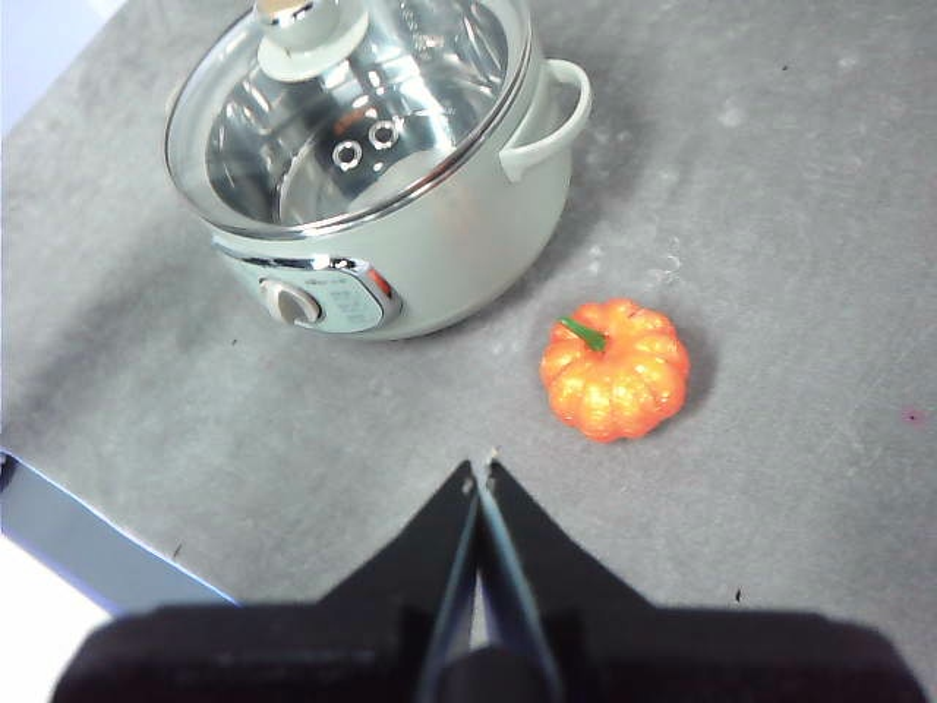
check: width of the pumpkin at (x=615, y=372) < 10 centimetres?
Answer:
Yes.
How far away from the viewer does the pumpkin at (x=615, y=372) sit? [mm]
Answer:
~363 millimetres.
